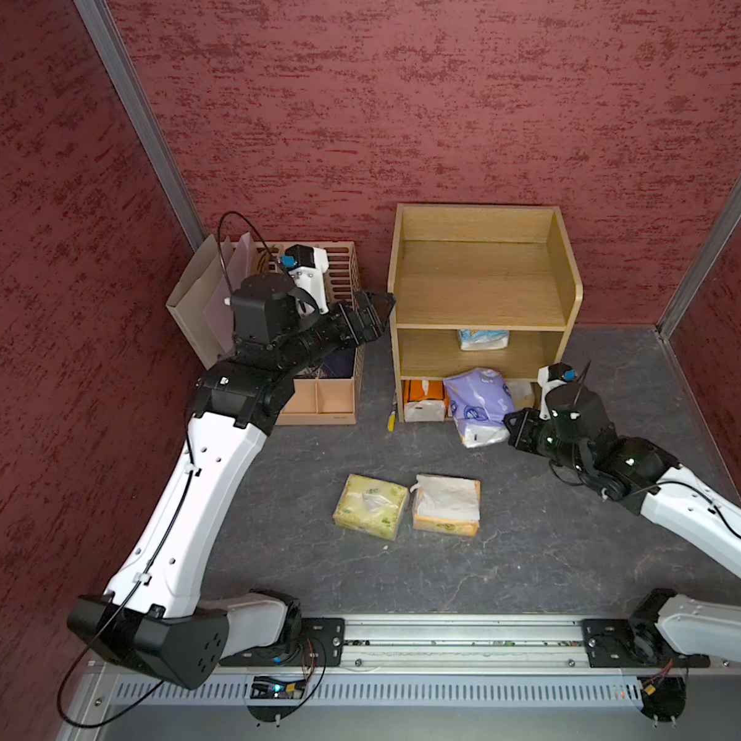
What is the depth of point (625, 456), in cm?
54.9
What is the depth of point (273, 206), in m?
0.992
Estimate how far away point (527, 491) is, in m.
0.938
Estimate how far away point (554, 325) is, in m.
0.793
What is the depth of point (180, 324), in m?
0.869
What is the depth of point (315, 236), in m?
1.055
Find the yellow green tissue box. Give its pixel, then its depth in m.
(362, 501), 0.856 m
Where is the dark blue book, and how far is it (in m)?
(343, 368), 1.041 m
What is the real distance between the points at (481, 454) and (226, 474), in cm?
63.9
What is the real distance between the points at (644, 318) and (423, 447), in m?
0.740
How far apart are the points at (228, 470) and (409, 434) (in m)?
0.599
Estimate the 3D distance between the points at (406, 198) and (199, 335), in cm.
51.5
